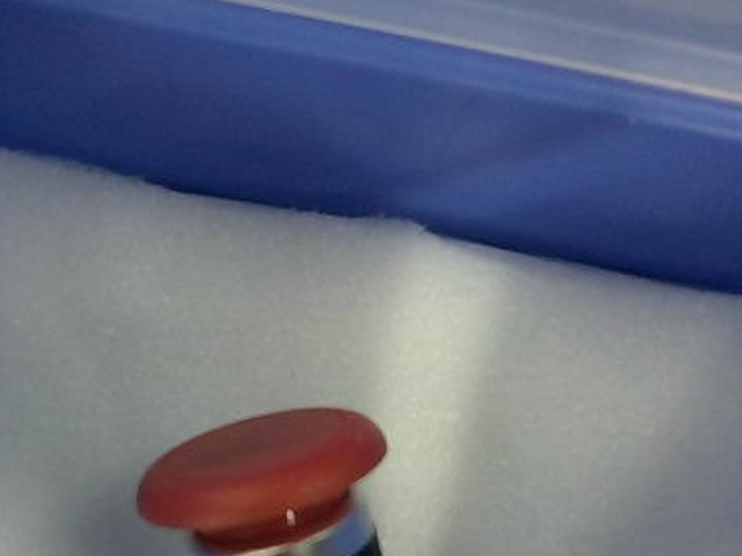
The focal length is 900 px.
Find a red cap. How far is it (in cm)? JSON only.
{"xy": [262, 482], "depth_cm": 13.1}
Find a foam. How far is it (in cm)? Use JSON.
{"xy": [586, 488], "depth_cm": 17.9}
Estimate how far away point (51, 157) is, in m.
0.167
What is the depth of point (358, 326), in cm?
17.3
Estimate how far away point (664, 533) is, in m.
0.180
